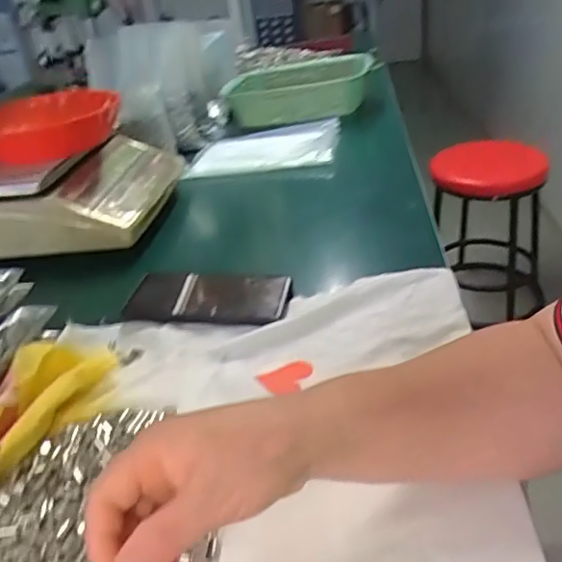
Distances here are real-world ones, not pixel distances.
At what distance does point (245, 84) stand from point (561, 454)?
959 millimetres

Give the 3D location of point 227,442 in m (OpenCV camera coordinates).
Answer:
(-0.025, 0.076, 0.263)

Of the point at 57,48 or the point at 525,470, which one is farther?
the point at 57,48

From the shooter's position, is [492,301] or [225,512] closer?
[225,512]

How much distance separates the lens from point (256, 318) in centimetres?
52.8

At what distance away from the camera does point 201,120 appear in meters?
1.092

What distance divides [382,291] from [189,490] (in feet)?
1.097

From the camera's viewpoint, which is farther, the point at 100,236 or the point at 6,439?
the point at 100,236

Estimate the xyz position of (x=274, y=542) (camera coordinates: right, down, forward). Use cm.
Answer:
(-0.4, 15.4, 32.7)

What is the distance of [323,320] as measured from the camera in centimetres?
51.0

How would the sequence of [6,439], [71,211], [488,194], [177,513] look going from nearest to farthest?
[177,513] → [6,439] → [71,211] → [488,194]

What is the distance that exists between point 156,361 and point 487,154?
1263mm

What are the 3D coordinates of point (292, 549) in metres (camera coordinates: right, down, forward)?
(0.007, 0.156, 0.323)

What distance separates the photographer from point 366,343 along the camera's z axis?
47.6 cm

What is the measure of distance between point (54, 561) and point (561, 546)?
1.300 ft

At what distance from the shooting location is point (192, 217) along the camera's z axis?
92.5 cm

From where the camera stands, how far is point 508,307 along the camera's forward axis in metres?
1.580

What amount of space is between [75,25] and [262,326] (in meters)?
1.239

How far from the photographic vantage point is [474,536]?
313mm

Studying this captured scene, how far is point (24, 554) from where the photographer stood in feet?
1.076

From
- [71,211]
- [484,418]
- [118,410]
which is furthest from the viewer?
[71,211]

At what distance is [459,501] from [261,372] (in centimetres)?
19.2

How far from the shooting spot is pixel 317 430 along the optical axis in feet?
0.893
